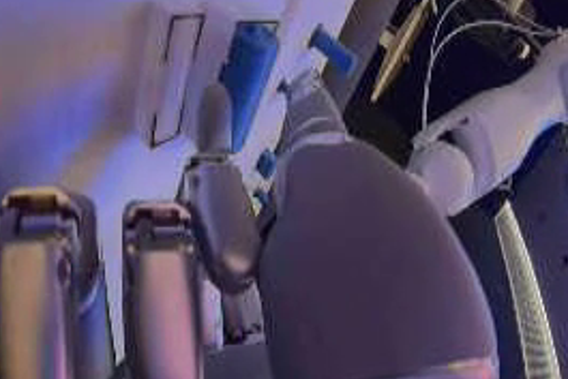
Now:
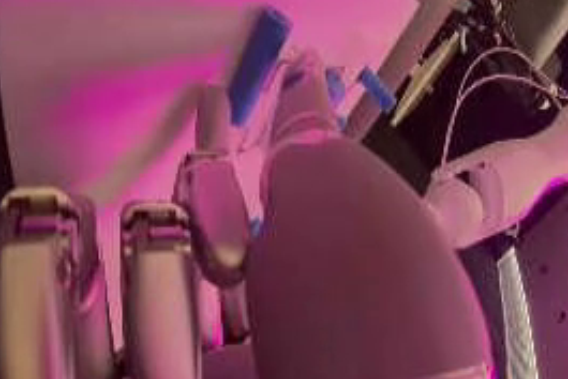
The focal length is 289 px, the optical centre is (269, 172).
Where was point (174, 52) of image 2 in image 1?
[30, 33]
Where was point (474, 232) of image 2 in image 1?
[465, 195]
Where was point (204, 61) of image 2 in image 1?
[78, 38]
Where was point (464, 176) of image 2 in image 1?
[447, 136]
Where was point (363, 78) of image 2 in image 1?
[318, 39]
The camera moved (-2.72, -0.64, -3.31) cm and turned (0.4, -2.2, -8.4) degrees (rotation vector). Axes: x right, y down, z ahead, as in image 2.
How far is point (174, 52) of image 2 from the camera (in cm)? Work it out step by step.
Match in image 1: (30, 33)
Lens distortion: too large to triangulate
Estimated depth ≈ 10.0 cm
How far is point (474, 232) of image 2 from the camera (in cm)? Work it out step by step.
Match in image 1: (465, 195)
Lens distortion: too large to triangulate
Estimated depth ≈ 37.0 cm
